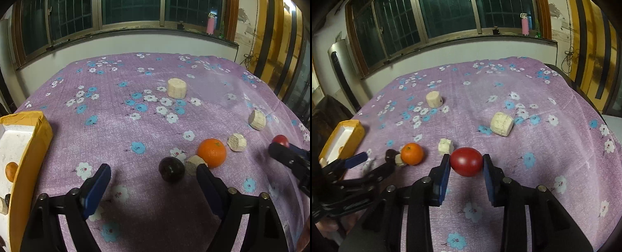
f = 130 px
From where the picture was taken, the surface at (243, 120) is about 19.1 centimetres away.
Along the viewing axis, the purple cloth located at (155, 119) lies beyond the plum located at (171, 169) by 7.3 centimetres.
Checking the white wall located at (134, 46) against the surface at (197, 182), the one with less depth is the surface at (197, 182).
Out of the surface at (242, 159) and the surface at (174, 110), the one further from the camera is the surface at (174, 110).
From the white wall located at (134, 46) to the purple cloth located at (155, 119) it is 105.1 centimetres.
